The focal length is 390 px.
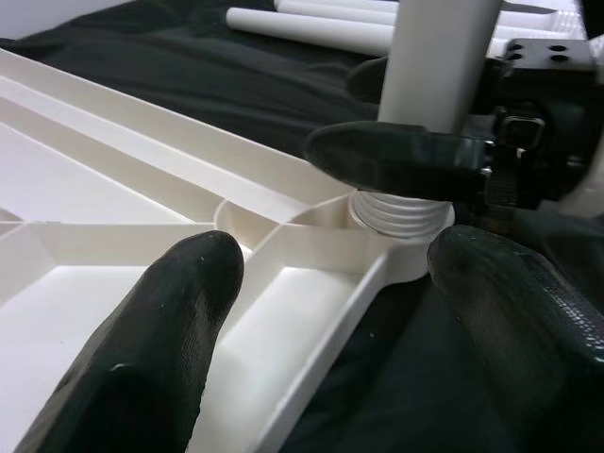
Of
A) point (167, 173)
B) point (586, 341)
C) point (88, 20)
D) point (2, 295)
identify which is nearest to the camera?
point (586, 341)

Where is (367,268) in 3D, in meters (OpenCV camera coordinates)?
(0.030, 0.021, 0.187)

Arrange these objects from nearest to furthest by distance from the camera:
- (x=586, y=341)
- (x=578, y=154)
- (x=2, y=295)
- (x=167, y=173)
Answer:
(x=586, y=341)
(x=578, y=154)
(x=2, y=295)
(x=167, y=173)

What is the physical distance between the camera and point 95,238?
207 mm

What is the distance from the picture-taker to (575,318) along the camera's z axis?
61 millimetres

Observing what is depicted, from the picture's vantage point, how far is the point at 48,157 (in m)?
0.274

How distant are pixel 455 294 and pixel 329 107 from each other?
308mm

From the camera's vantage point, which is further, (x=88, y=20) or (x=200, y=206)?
(x=88, y=20)

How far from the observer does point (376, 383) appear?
164 mm

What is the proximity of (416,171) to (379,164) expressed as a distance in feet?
0.039

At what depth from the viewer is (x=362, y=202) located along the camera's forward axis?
0.175 meters

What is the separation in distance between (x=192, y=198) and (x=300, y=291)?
9.2 centimetres

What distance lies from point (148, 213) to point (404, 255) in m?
0.147

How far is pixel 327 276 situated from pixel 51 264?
0.487ft

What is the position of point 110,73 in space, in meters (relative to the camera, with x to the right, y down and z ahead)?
(-0.212, -0.166, 0.416)

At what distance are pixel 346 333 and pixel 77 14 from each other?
1.808 feet

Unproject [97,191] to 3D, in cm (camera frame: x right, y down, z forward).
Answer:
(-13.3, -2.2, 24.4)

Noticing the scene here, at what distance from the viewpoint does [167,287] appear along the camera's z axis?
0.069m

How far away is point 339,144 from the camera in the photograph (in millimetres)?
131

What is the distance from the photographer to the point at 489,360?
0.248 ft

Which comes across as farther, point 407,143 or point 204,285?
point 407,143

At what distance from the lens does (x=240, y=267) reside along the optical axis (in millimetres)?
100

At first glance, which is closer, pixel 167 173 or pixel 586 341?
pixel 586 341
